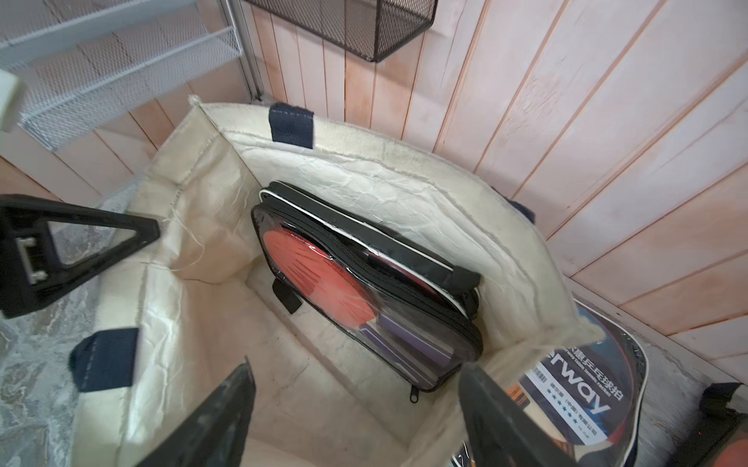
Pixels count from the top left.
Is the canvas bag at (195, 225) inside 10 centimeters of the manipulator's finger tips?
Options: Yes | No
No
